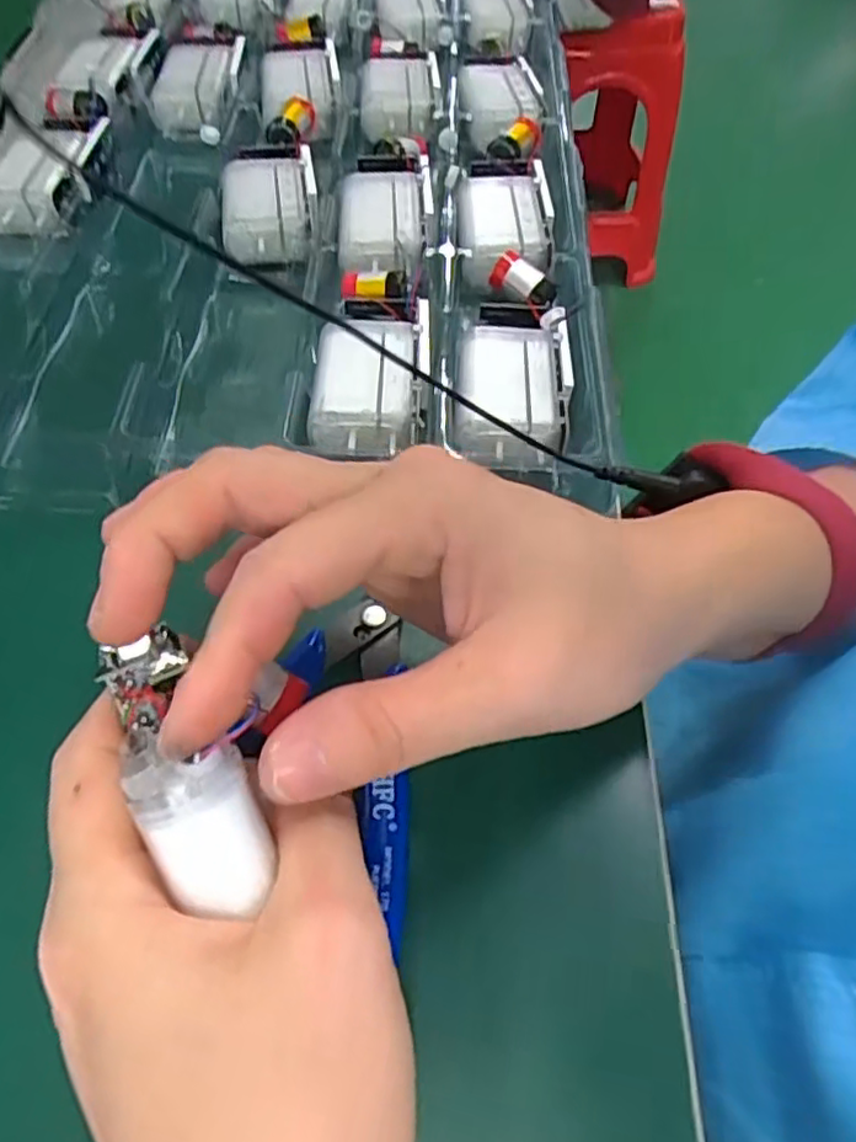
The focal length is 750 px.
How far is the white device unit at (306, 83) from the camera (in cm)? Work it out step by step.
Edge pixels: (325, 39), (325, 140)
Real size: about 5.5 cm
Size in pixels = 140 - 39 = 101 px
Depth = focal length * real size / size in pixels = 750 * 5.5 / 101 = 40.8 cm
